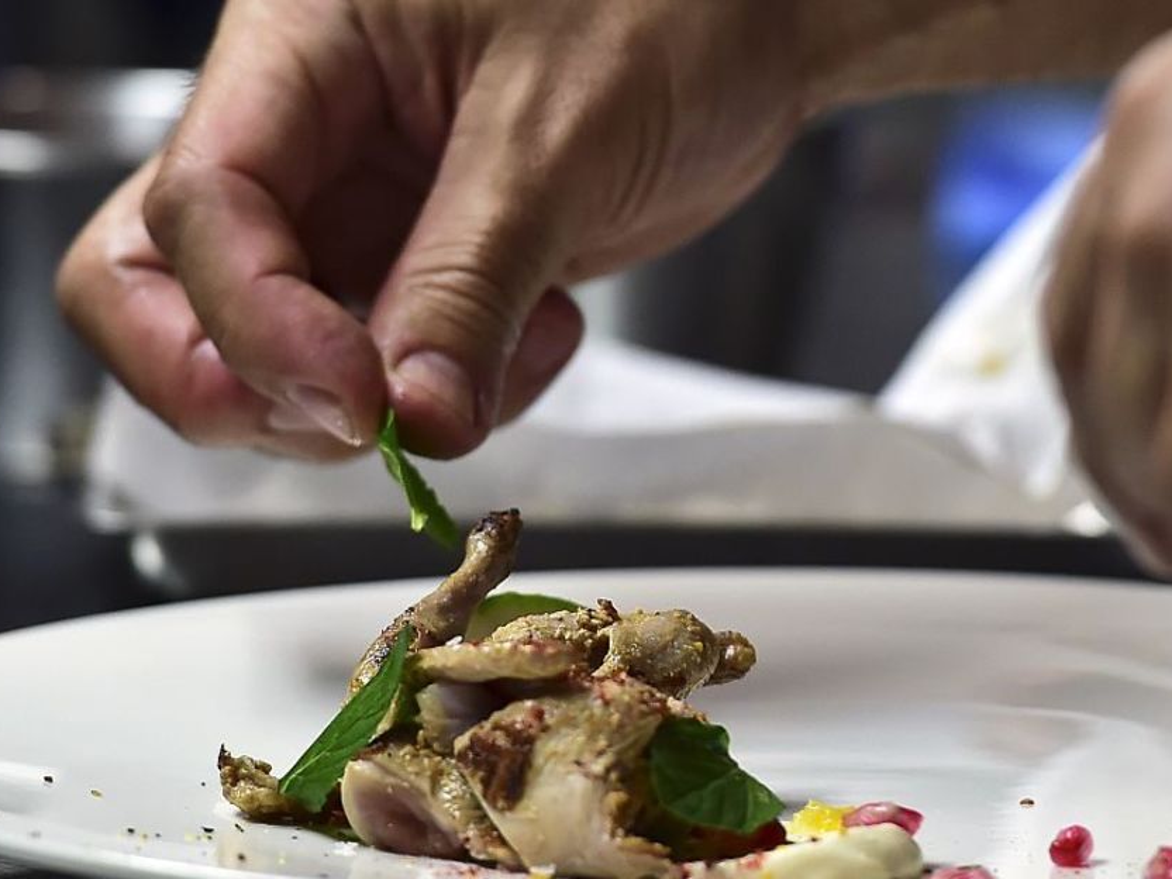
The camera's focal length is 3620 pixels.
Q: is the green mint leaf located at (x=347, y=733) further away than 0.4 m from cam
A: yes
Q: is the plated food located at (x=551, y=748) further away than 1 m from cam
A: no
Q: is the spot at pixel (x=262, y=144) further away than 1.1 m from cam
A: no
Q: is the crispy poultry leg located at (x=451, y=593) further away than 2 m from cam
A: no
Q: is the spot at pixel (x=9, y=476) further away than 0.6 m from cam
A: yes
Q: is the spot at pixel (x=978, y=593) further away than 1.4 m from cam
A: no
